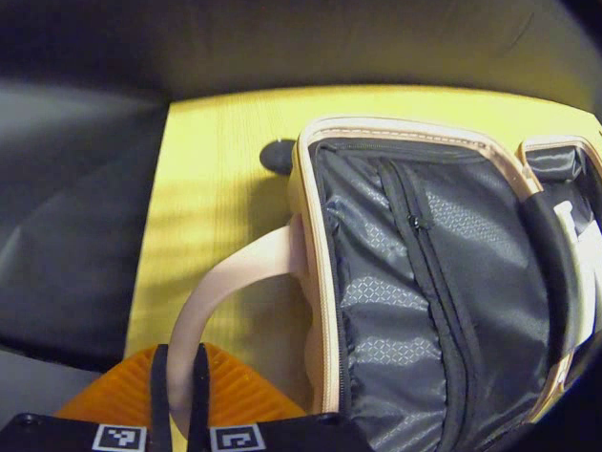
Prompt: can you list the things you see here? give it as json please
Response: ["open bag", "bag handle", "zippers", "wooden surface", "small dark rounded object", "orange gripper fingers", "black and white markers"]

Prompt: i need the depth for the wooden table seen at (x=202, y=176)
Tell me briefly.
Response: Looks like 0.306 m.

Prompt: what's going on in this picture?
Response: an orange-fingered gripper is at the handle of an open, dark-lined bag with pinkish trim on a light wooden surface.

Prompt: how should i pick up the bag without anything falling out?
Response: close it first, then lift it gently by the handle.

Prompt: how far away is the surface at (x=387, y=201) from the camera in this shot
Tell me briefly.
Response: 0.218 m, roughly.

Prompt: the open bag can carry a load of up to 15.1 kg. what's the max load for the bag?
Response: 15.1 kg

